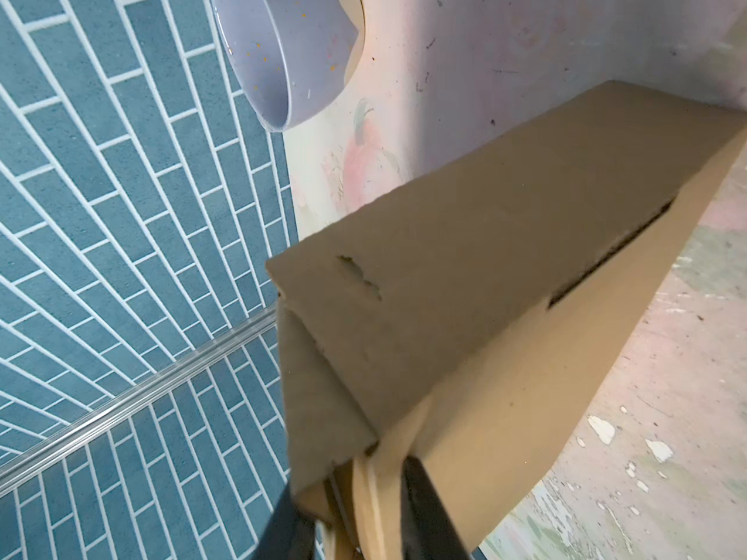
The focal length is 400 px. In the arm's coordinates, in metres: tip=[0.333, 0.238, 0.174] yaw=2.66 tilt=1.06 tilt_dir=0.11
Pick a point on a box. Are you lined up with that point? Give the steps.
Box: pixel (512, 262)
Spot straight below the gripper: (709, 189)
Error right in the image ~ -0.011 m
Error up in the image ~ 0.026 m, ignoring height (the point only appears below the landing spot because of the viewpoint)
Image right, in the arm's axes = (cos(yaw), sin(yaw)) = (cos(2.66), sin(2.66)) = (-0.886, 0.463)
Image up, in the arm's axes = (-sin(yaw), cos(yaw)) = (-0.463, -0.886)
Move = error right * image right + error up * image up = -0.011 * (-0.886, 0.463) + 0.026 * (-0.463, -0.886) = (-0.002, -0.028) m
Target = tip + move = (0.333, 0.238) + (-0.002, -0.028) = (0.331, 0.210) m
Distance to move = sqrt((-0.002)**2 + (-0.028)**2) = 0.028 m
Lined up (within 0.02 m)? 0.028 >= 0.02, so no
